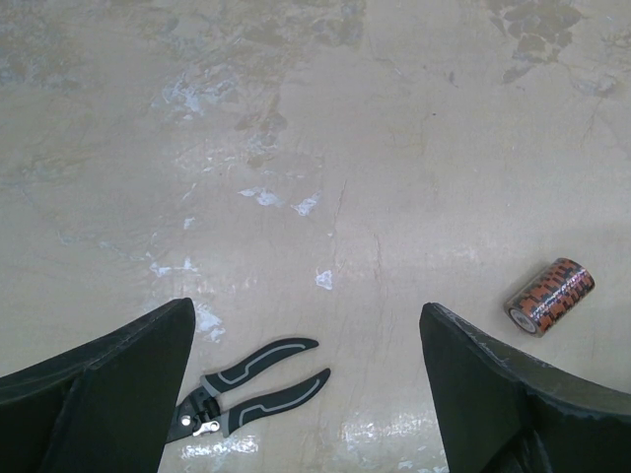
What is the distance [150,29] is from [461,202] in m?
0.340

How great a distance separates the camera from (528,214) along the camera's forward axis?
0.404 metres

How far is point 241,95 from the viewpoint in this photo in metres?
0.404

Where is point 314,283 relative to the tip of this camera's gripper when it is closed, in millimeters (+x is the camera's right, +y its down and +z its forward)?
(2, 17, 240)

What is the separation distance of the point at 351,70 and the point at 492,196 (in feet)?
0.601

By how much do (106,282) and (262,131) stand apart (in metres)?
0.195

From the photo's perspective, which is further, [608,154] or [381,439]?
[608,154]

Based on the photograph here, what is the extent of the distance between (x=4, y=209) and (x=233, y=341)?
0.235 m

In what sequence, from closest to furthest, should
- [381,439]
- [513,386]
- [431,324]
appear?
1. [513,386]
2. [431,324]
3. [381,439]

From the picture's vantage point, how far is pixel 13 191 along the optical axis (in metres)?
0.385

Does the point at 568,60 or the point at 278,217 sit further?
the point at 568,60

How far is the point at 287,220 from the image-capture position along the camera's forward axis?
393mm

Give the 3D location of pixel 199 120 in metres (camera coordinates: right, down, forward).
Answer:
(-0.108, -0.108, 0.400)

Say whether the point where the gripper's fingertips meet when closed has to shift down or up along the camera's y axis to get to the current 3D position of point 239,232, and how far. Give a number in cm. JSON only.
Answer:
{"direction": "up", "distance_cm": 2.9}

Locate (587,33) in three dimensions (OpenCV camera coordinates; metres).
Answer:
(0.281, -0.211, 0.429)

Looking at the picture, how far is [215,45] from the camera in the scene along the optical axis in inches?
16.07

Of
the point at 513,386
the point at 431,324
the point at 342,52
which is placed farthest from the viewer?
the point at 342,52

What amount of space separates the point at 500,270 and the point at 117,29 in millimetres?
429

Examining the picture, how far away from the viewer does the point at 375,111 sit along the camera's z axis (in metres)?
0.408

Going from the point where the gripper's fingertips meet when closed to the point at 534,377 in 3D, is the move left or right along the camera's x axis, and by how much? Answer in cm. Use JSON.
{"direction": "right", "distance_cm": 4.5}

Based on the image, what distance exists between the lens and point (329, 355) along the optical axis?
15.02 inches

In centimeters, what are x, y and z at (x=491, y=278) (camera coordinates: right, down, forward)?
(16.6, 4.0, 39.6)

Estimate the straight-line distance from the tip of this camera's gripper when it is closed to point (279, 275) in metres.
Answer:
0.241

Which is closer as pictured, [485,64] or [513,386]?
[513,386]

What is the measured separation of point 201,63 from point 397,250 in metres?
0.256

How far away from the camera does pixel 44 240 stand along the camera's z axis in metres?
0.381

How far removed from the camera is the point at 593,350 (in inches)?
15.46
